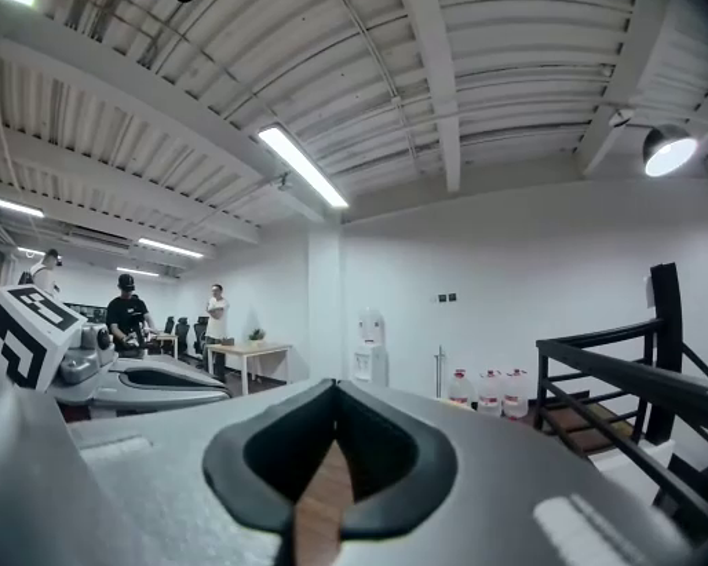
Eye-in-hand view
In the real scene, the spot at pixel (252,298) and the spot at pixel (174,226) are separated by 187.4 cm, point to point.
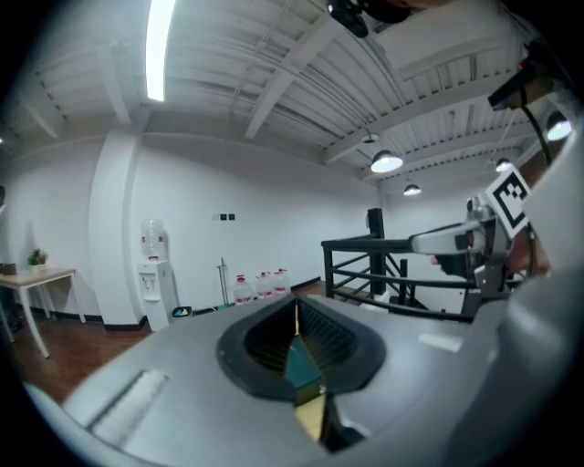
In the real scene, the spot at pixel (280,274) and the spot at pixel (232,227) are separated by 85.2 cm, point to point.
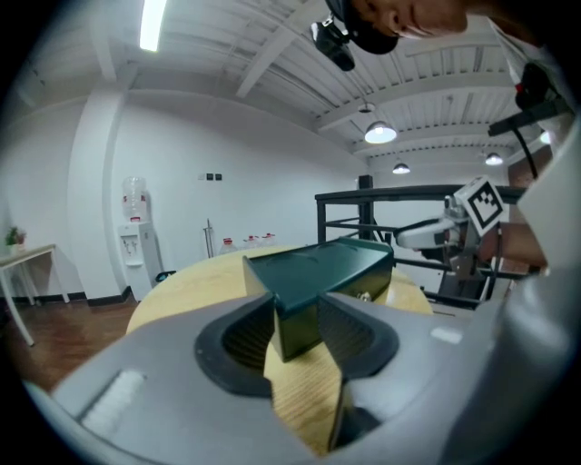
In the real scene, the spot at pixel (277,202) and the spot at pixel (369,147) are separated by 258.3 cm, point to point.
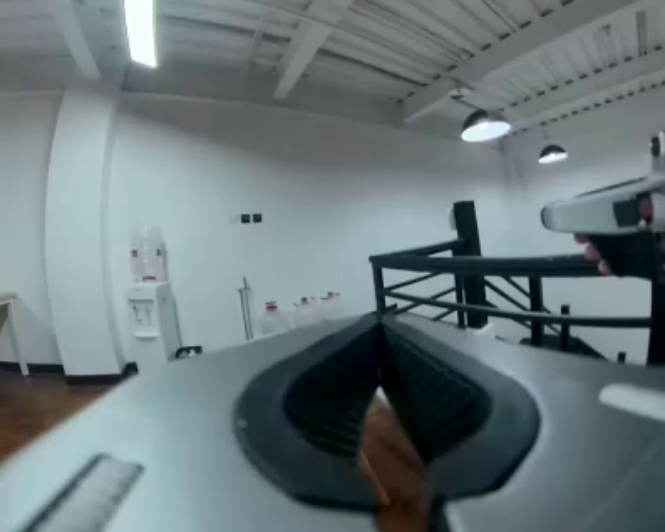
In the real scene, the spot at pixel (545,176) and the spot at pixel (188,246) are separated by 516.9 cm, point to point.
